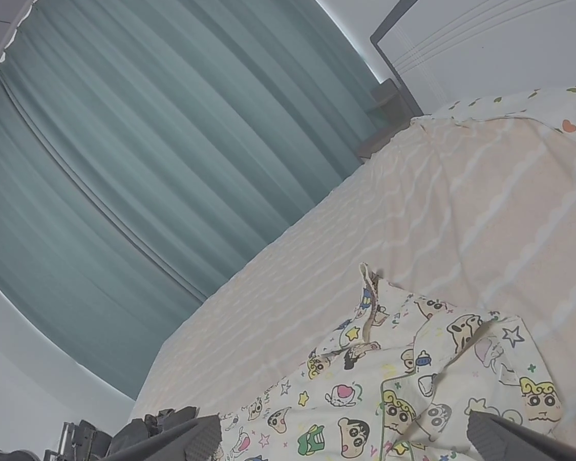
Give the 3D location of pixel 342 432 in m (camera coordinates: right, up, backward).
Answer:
(0.056, -0.228, -0.243)

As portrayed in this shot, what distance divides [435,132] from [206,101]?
131.7 centimetres

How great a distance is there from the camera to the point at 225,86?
1.436 m

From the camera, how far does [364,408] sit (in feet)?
0.818

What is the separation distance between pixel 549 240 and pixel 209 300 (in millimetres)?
1457

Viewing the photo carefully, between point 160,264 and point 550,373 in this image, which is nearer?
point 550,373

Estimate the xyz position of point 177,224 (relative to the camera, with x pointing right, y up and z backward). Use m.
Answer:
(-0.702, 0.056, -1.690)

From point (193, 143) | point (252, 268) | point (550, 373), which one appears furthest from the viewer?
point (193, 143)

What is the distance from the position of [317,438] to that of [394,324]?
182 mm

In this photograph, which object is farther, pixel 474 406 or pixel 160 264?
pixel 160 264

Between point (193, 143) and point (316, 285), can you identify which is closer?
point (316, 285)

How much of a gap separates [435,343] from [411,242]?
0.763ft

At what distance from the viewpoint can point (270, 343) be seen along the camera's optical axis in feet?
1.851

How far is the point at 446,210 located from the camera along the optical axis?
14.82 inches

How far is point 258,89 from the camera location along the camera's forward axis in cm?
144.2

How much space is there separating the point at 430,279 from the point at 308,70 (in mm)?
1450

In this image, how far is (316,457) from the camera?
0.791 feet

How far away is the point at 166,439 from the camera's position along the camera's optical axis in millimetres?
61

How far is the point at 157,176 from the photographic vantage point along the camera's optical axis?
1592 mm

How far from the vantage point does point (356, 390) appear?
11.06 inches

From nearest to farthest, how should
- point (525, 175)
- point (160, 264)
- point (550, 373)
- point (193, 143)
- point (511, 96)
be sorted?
1. point (550, 373)
2. point (525, 175)
3. point (511, 96)
4. point (193, 143)
5. point (160, 264)

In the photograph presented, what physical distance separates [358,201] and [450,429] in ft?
2.367

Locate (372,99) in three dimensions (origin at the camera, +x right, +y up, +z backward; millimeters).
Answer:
(463, 787, -1469)
